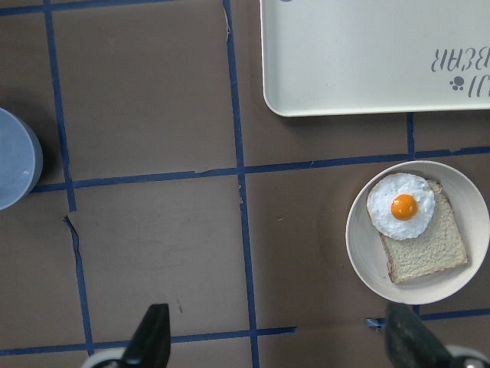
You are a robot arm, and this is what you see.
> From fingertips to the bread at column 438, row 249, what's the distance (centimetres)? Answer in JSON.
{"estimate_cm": 41.5}
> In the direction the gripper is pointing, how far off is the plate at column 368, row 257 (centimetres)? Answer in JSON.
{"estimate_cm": 33.2}
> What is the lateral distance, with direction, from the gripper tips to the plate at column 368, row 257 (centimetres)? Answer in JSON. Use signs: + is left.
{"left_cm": -15.5}
